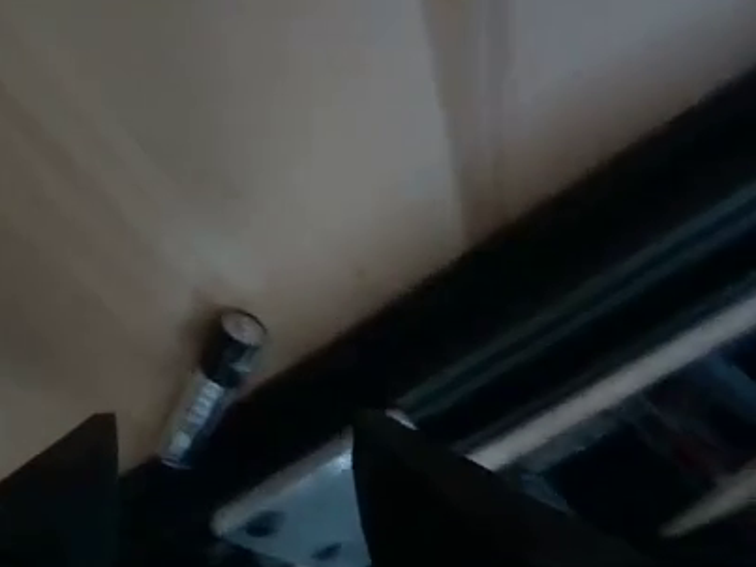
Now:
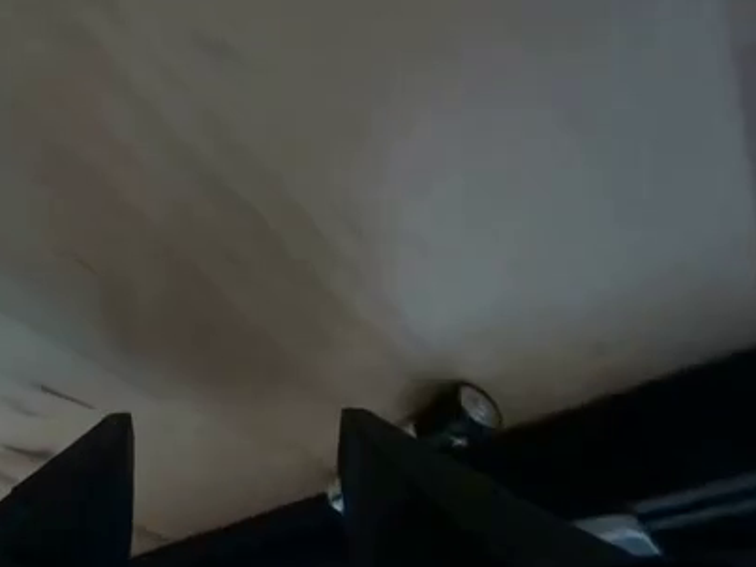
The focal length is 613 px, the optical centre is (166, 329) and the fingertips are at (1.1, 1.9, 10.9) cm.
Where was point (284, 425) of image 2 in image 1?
[92, 384]
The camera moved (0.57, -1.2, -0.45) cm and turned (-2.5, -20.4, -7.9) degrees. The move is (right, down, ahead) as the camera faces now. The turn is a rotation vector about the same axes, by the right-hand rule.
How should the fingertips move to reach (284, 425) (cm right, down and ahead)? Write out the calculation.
Same point in image 1: (92, 384)
Lens distortion: small
With the camera's turn undone = (92, 384) rotated by (2.5, 20.4, 7.9) degrees = (307, 362)
Shift in y = 362 - 425 = -63 px
Pixels from centre = 362 - 329 = 33 px
Depth = (focal length × move down - pixels from centre × move ahead) / shift = (613 × (-1.2) - 33 × (-0.45)) / (-63) = (-735.6 - (-14.85)) / (-63) = -720.75 / (-63) = 11.4 cm
Right of the camera = (x - centre x) × depth / focal length = (284 - 166) × 11.4 / 613 = 2.2 cm
Down from the camera = (y - centre y) × depth / focal length = (425 - 329) × 11.4 / 613 = 1.8 cm
From the fingertips = (right, down, depth) - fingertips = (2.2, 1.8, 11.4) - (1.1, 1.9, 10.9) = (1.1, -0.1, 0.5) cm
Between the fingers? yes
